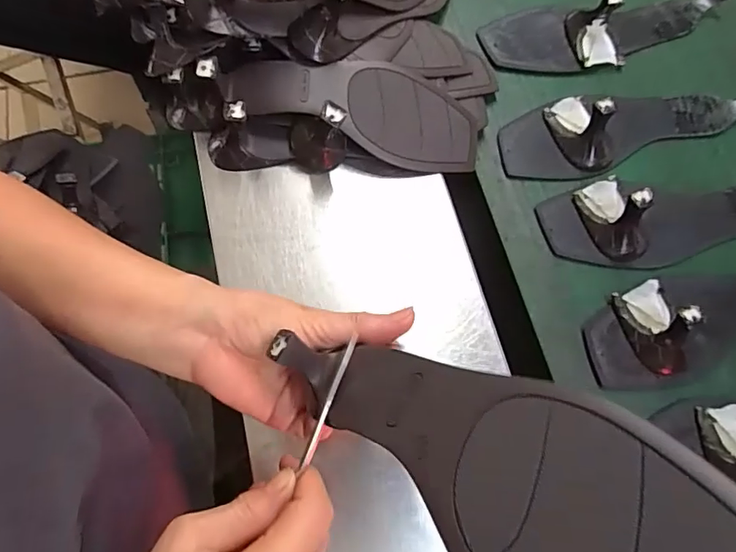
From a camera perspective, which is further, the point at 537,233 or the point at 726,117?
the point at 726,117

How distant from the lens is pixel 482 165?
454mm

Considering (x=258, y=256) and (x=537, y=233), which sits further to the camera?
(x=537, y=233)

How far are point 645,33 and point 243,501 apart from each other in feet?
1.852

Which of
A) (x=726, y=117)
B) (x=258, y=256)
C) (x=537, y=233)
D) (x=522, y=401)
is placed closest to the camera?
(x=522, y=401)

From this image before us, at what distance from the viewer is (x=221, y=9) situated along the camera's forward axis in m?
0.377

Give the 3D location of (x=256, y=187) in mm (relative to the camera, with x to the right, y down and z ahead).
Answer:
(-94, -74, 419)

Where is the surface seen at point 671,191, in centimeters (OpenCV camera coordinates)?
(26.4, -7.3, 45.1)

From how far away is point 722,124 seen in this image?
1.573 ft

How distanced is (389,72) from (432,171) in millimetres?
88

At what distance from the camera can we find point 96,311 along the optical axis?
281mm

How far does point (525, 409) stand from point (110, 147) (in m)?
0.665

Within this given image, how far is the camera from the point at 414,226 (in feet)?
1.407

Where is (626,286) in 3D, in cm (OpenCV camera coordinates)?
(20.9, 0.9, 41.4)

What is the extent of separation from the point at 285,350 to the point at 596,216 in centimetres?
30.8

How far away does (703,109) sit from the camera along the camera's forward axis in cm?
48.3

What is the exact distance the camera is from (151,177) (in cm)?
65.7

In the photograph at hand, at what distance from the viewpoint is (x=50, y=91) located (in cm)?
122.4

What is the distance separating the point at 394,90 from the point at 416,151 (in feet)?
0.176

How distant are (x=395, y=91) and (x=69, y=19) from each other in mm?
688

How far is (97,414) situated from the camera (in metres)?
0.250

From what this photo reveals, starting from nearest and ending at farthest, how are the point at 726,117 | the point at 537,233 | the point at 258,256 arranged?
the point at 258,256 < the point at 537,233 < the point at 726,117

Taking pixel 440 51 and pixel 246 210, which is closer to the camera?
pixel 246 210
